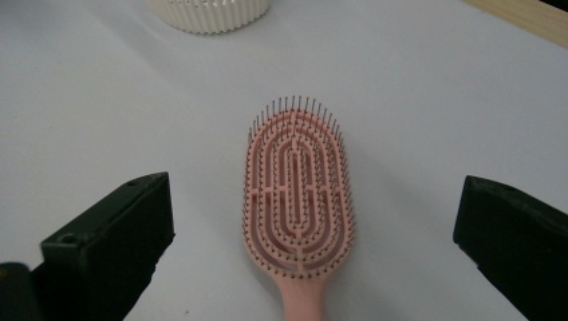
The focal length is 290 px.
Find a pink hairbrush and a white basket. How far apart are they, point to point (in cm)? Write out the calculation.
Pink hairbrush: at (299, 224), depth ≈ 18.3 cm
White basket: at (196, 16), depth ≈ 26.0 cm
Gap across the image ≈ 19.1 cm
Depth gap = 26.0 - 18.3 = 7.7 cm
Total distance = √(gap across the image² + depth gap²) = √(19.1² + 7.7²) = 20.6 cm
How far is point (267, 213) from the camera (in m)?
0.190
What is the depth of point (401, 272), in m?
0.182
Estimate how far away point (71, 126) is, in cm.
23.6
